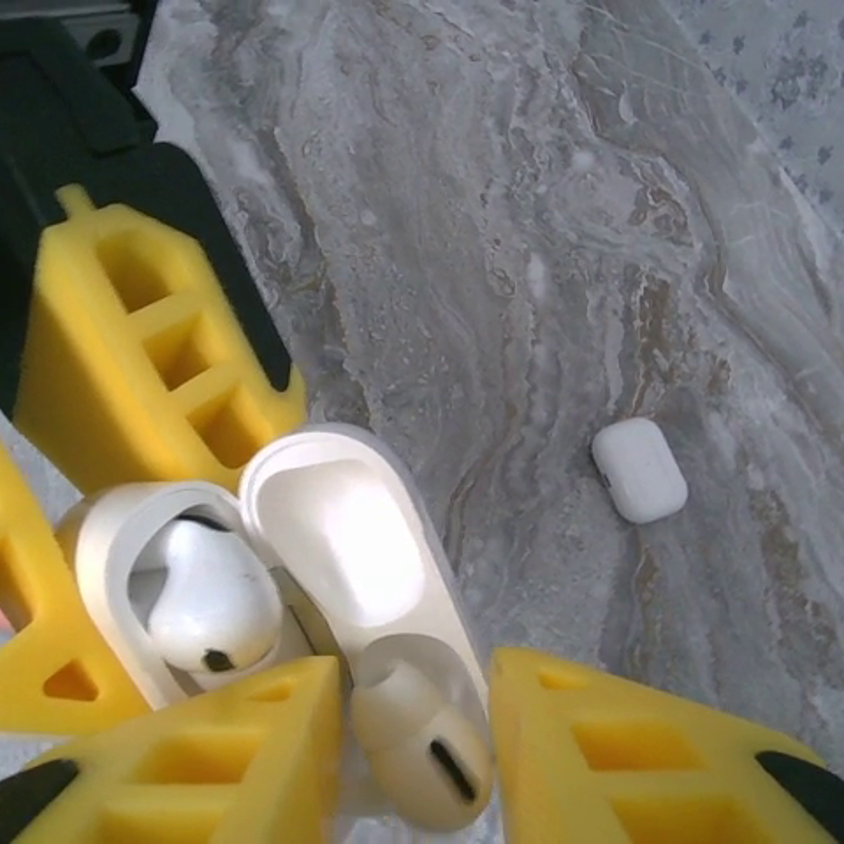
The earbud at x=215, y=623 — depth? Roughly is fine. 3 inches
